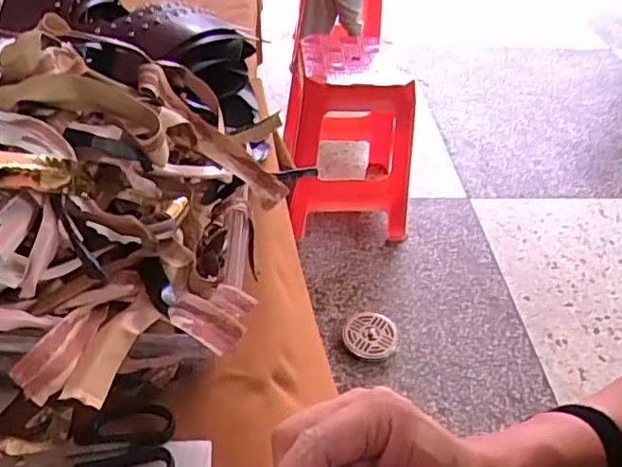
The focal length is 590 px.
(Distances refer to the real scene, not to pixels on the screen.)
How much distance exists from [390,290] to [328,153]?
1.956 ft

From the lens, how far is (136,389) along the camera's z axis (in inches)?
18.45

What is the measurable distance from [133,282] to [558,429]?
1.034 ft

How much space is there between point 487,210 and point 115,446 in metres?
1.567

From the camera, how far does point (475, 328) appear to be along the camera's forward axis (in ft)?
4.815

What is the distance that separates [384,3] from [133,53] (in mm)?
2039

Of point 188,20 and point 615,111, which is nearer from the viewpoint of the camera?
point 188,20

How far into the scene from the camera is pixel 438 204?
5.994ft

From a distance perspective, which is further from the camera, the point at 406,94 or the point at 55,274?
the point at 406,94

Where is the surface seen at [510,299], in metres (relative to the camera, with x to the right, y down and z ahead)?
(0.527, 0.173, 1.551)

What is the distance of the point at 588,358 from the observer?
56.06 inches

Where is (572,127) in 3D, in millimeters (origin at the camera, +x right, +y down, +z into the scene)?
(987, -401, 2219)

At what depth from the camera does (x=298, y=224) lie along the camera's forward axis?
1642mm

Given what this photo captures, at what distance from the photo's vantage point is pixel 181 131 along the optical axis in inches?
20.63

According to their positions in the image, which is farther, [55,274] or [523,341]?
[523,341]

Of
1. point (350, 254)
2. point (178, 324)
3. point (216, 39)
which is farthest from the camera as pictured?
point (350, 254)

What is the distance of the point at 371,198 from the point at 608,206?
2.647 feet

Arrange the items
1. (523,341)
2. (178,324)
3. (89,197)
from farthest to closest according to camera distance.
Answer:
(523,341) → (89,197) → (178,324)

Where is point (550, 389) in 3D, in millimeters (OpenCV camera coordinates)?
(547, 357, 1343)

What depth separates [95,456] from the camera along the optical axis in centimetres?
42.3

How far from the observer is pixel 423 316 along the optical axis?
1.479 meters

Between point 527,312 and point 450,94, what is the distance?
3.730ft

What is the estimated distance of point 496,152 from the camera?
2069 millimetres
